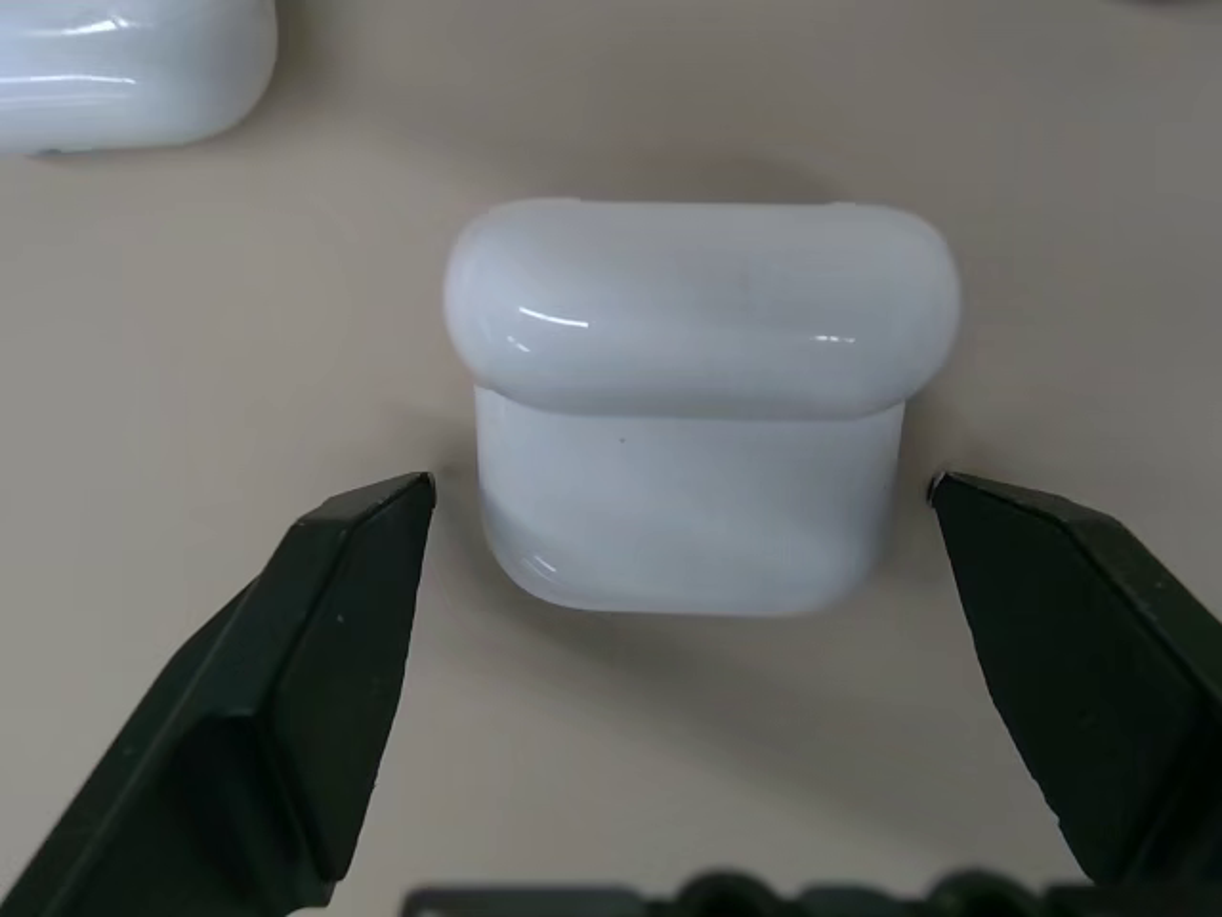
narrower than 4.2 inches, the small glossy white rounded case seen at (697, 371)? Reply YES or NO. YES
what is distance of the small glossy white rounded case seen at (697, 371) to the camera 2.8 inches
